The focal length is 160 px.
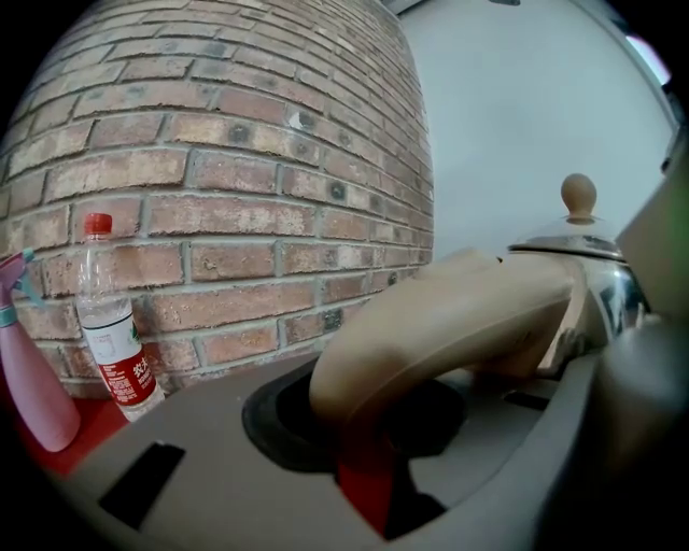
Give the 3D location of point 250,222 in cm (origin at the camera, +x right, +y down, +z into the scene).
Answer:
(-12.6, -6.5, 18.8)

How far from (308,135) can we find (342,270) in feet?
0.80

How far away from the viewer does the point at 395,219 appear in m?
0.39

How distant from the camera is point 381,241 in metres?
0.36

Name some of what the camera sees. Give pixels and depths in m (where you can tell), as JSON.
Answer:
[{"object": "pink bottle", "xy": [27, 367]}, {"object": "brick wall", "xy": [248, 161], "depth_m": 0.171}, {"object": "beige handle", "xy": [453, 322], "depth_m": 0.055}, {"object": "clear bottle", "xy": [112, 322]}, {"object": "lid knob", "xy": [578, 196]}]

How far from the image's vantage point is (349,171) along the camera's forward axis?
0.918 ft

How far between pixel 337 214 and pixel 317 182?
0.07 metres

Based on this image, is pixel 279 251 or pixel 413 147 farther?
pixel 413 147

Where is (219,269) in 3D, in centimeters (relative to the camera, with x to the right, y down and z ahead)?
(-15.8, -0.3, 17.0)

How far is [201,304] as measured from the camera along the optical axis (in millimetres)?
159

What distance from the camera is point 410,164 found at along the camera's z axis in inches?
16.31

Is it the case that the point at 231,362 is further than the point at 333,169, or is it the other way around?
the point at 333,169

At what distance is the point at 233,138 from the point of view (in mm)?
150

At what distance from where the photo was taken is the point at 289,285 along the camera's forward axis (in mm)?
235

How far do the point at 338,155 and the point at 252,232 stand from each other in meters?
0.21

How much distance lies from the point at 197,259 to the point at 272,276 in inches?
3.93

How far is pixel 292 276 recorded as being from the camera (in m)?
0.24

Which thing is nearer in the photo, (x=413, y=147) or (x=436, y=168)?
(x=413, y=147)
